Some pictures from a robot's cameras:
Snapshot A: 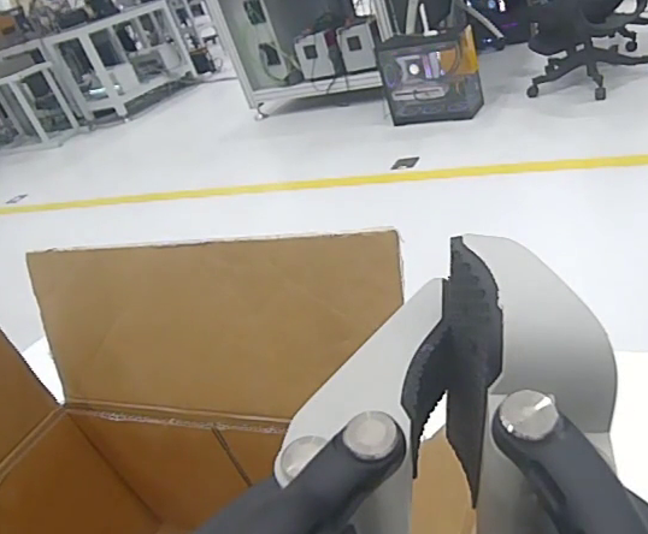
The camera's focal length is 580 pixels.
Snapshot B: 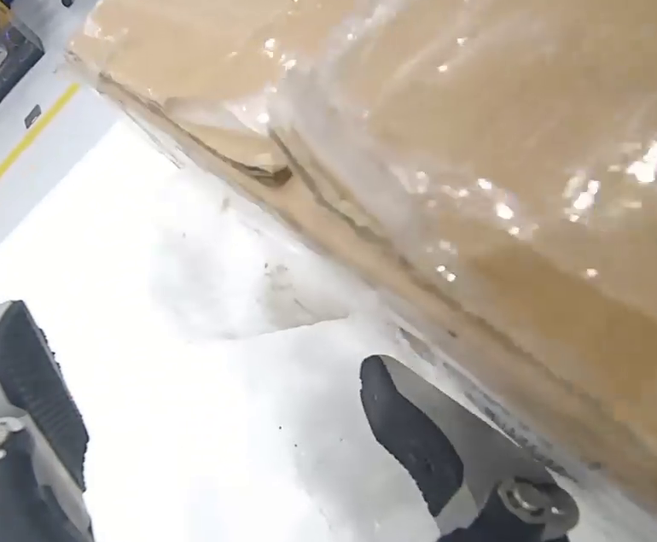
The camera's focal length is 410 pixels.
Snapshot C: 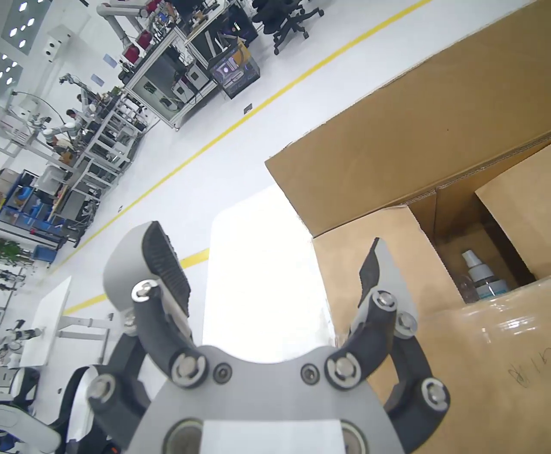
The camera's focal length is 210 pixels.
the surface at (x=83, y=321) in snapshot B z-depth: 31 cm
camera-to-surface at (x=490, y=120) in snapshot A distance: 287 cm
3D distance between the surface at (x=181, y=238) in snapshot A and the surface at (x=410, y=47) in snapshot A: 149 cm
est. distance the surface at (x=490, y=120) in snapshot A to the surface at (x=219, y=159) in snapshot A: 162 cm
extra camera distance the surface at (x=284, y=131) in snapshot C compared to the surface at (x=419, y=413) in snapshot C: 166 cm
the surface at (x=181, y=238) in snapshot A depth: 279 cm
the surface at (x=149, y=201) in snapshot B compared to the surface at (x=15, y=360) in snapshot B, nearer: The surface at (x=15, y=360) in snapshot B
